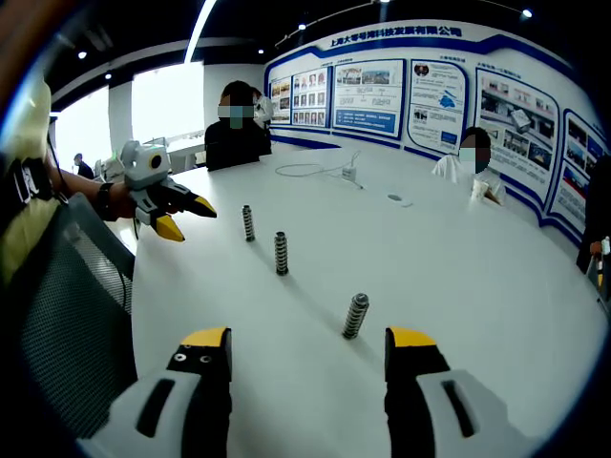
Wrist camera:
How much more depth does the spot at [380, 112] have than the spot at [175, 296] in inches? Just the number. 71.1
Which lies at a shorter distance from the camera: the spot at [144, 204] or the spot at [239, 221]? spot at [144, 204]
the depth at the spot at [306, 76] in inches? Just the number. 105.5
what depth is the spot at [349, 385] at
Give it in inches. Just the number. 5.3
Is it more than 17 in from the camera to the spot at [401, 246]? (Y/N) N.
Please compute the straight-line distance between the spot at [175, 296] and the spot at [380, 112]. Give it in inches. Just the number. 103.0
How far is the spot at [144, 204] away from the spot at [239, 221] in inches? Just the number. 7.2
